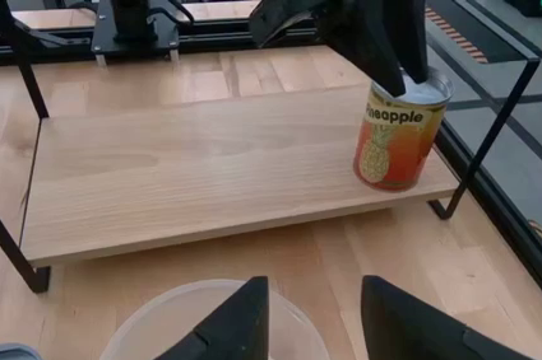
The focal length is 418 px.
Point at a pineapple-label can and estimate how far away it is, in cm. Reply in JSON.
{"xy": [398, 127], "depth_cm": 35.3}
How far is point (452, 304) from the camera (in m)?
0.37
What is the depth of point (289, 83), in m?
0.60
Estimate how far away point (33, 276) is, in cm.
34.5
